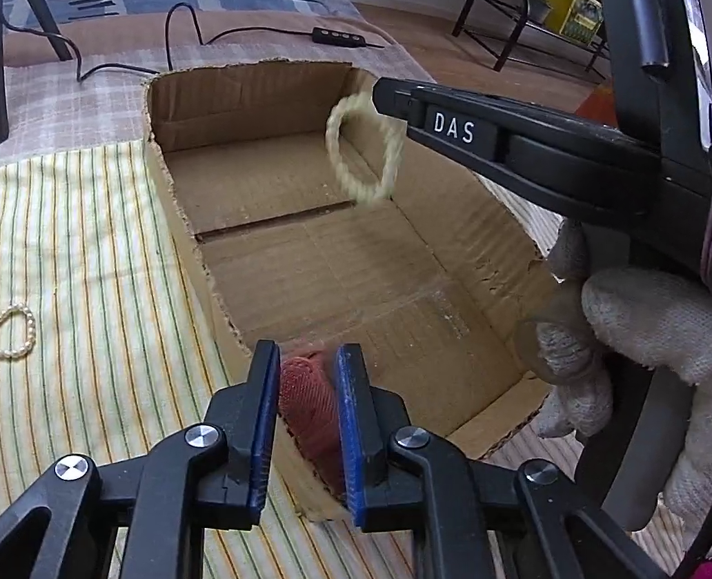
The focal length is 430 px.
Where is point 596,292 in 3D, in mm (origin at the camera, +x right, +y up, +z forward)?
(63, -2, 99)

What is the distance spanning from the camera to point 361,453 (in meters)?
0.08

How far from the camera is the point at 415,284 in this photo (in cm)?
26.4

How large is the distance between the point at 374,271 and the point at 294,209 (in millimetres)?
64

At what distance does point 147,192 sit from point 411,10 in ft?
6.46

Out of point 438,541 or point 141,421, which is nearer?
point 438,541

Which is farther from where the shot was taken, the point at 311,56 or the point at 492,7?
the point at 492,7

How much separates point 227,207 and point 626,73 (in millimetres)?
225

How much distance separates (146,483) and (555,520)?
68 mm

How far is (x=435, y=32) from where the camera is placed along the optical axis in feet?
5.25

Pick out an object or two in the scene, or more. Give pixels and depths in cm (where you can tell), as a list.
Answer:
- striped cloth (29, 295): 17.9 cm
- pale bracelet (365, 150)
- cardboard box (374, 253): 26.8 cm

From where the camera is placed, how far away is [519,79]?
1.58 metres

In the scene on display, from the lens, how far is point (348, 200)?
286 mm

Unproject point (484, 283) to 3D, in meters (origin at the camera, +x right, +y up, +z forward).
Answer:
(0.082, 0.002, 0.263)

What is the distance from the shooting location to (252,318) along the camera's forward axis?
216 mm

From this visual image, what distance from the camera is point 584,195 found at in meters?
0.08

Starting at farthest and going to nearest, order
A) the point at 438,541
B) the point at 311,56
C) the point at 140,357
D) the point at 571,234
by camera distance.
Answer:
the point at 311,56, the point at 140,357, the point at 571,234, the point at 438,541

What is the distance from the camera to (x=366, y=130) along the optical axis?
0.31m
